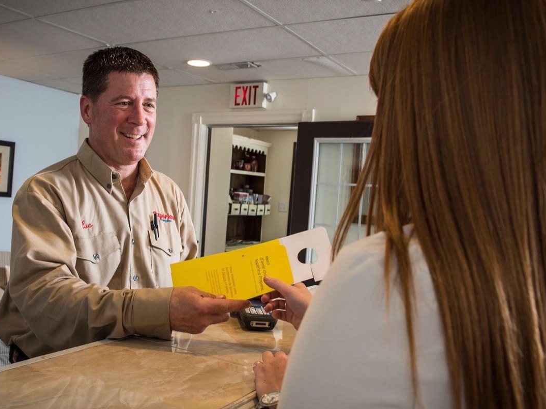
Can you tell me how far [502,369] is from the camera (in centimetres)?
56

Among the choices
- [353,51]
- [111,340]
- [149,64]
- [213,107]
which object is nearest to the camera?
[111,340]

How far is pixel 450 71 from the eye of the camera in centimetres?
61

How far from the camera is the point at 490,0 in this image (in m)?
0.63

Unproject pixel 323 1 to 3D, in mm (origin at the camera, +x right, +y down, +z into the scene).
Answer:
(231, -944, 2504)

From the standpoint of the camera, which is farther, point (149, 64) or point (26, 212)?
point (149, 64)

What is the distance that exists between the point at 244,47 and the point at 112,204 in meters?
2.02

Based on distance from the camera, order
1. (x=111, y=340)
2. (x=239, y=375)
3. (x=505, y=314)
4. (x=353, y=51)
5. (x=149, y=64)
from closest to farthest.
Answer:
1. (x=505, y=314)
2. (x=239, y=375)
3. (x=111, y=340)
4. (x=149, y=64)
5. (x=353, y=51)

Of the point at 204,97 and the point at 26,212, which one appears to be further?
the point at 204,97

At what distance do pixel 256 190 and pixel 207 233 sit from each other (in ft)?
7.45

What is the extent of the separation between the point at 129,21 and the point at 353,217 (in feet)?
8.50

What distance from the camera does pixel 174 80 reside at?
4.52 m

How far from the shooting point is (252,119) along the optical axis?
4.39m

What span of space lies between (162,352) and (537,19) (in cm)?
89

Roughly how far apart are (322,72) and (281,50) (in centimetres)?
65

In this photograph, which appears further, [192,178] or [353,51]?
[192,178]

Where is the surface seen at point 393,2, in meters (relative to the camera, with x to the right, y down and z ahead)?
(0.55, -0.93, 2.50)

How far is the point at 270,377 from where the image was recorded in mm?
926

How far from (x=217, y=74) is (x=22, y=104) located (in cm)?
195

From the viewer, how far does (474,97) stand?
1.96 ft

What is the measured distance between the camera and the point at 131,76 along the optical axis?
164cm

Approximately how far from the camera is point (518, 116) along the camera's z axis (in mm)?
591

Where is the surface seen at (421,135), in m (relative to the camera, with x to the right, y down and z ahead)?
(0.17, -0.08, 0.62)
